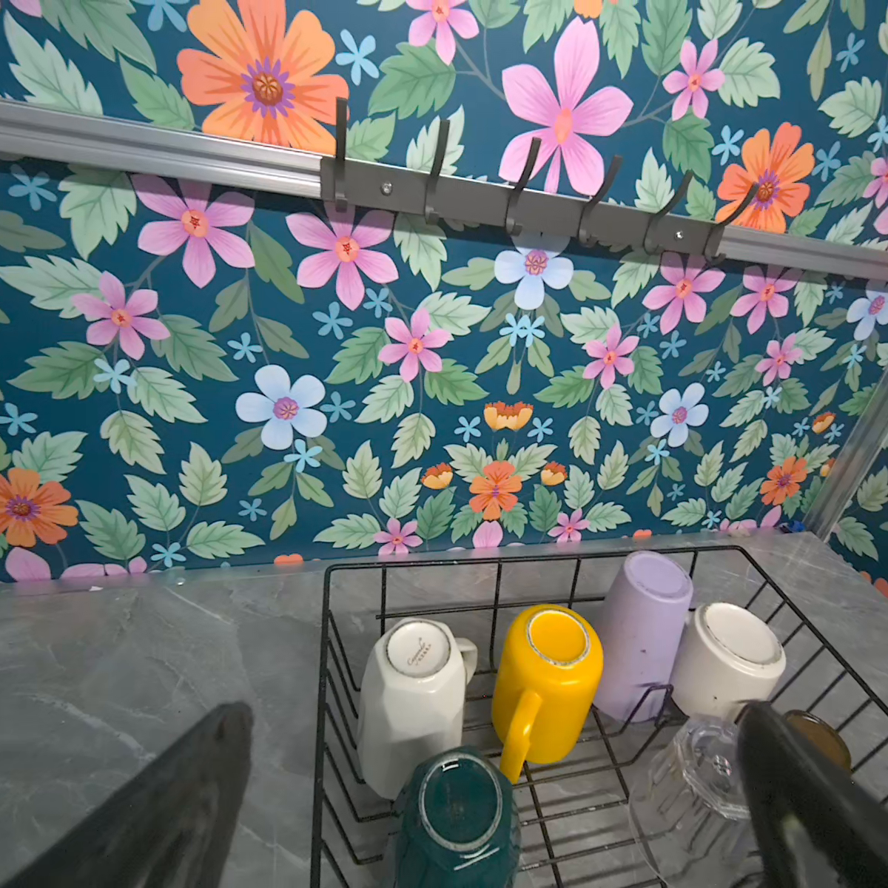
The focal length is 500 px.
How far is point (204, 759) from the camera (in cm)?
8.0
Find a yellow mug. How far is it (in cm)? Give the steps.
Location: (550, 667)
Edge pixels: (496, 685), (590, 705)
Span in the image = sqrt((590 - 496)^2 + (705 - 685)^2) = 96 px
Actual span: about 7.6 cm
Distance = focal length * actual span / span in the image = 500 * 7.6 / 96 = 39.6 cm
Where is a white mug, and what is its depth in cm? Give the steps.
Location: (422, 664)
Edge pixels: (360, 699), (462, 720)
Span in the image = sqrt((462 - 360)^2 + (720 - 699)^2) = 104 px
Actual span: about 7.2 cm
Distance = focal length * actual span / span in the image = 500 * 7.2 / 104 = 34.6 cm
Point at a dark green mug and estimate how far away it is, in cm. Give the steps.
Location: (457, 840)
Edge pixels: (400, 817), (518, 817)
Span in the image = 518 - 400 = 118 px
Actual span: about 6.5 cm
Distance = focal length * actual span / span in the image = 500 * 6.5 / 118 = 27.5 cm
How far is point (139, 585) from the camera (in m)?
0.52
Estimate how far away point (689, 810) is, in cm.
33.7
